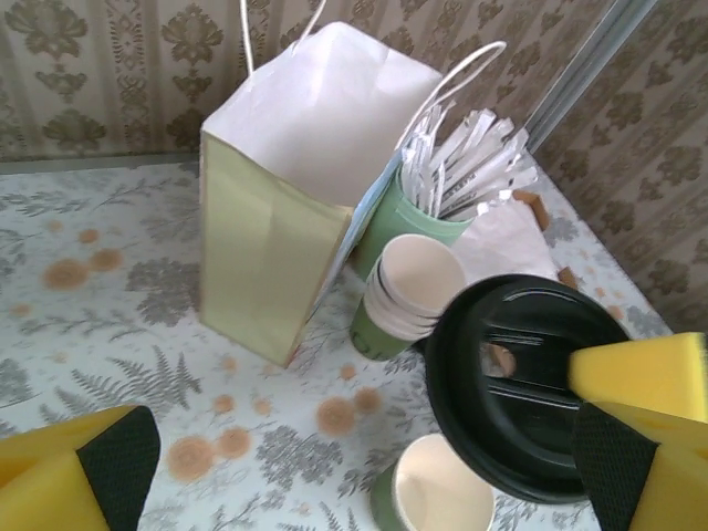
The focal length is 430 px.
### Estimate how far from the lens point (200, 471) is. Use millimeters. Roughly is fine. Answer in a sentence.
That's 396 mm.

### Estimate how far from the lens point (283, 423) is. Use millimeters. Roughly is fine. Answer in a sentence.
That's 443 mm.

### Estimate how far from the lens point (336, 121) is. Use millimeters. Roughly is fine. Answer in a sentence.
That's 462 mm.

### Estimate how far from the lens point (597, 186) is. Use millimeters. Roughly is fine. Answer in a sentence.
That's 856 mm.

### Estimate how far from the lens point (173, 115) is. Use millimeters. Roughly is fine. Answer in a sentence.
That's 578 mm.

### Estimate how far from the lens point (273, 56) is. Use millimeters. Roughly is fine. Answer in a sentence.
That's 567 mm.

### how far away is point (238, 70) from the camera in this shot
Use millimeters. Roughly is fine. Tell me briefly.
About 563 mm.

